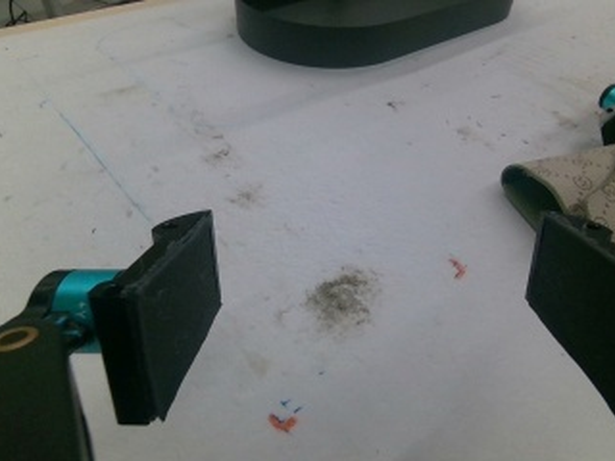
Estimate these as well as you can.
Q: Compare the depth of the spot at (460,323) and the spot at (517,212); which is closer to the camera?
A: the spot at (460,323)
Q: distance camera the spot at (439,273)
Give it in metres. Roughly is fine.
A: 0.18 metres
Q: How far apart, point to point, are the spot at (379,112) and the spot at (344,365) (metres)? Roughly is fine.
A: 0.18 metres
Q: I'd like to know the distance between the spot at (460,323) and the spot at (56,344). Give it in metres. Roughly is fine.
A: 0.14 metres
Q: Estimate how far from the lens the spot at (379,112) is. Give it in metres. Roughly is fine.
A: 0.27 metres
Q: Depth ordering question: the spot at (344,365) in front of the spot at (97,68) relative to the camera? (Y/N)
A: Y
